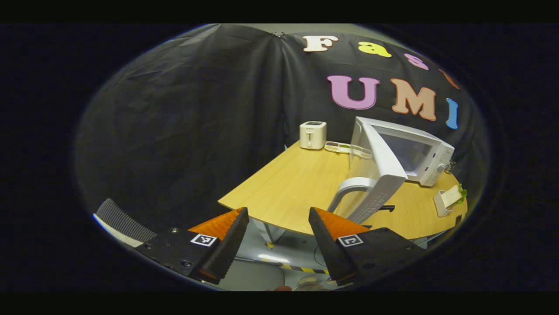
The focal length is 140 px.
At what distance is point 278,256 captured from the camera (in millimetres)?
606

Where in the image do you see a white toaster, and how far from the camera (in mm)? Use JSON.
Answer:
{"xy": [312, 134], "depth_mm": 696}

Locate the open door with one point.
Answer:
(377, 175)

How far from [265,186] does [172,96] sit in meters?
0.53

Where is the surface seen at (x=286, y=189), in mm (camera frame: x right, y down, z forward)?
(24, 108, 429)

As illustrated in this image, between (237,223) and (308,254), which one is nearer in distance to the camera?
(237,223)

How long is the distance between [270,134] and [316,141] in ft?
1.11

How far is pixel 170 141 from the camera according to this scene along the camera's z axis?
41.5 cm

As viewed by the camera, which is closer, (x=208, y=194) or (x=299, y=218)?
(x=299, y=218)

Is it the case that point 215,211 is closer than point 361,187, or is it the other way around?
point 361,187

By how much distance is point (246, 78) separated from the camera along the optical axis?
612mm

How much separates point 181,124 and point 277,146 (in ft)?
2.27

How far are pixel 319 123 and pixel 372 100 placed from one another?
385 mm

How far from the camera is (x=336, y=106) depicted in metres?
0.77

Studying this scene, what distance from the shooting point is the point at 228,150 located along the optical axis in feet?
2.18

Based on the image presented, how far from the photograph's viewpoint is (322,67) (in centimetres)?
67.4

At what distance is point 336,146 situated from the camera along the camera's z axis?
0.76 m

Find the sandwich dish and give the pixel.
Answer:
[450,199]

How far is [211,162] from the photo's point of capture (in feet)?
1.97

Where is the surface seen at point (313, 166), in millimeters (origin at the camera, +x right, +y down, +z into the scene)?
(145, 36, 569)
